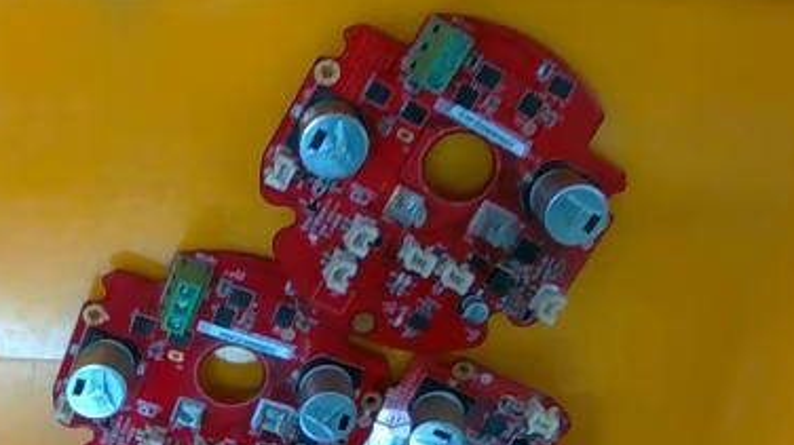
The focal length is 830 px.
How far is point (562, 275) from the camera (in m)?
0.226
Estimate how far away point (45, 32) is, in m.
0.205
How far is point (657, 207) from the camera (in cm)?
23.1
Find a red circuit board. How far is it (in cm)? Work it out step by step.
Location: (383, 252)
Edge pixels: (355, 330), (521, 37)
Size in the image = √((521 - 355)² + (330 - 37)²) = 337 px
Physical size ≈ 8.9 cm
Distance from the camera = focal length · physical size / size in the image = 830 · 8.9 / 337 = 21.9 cm
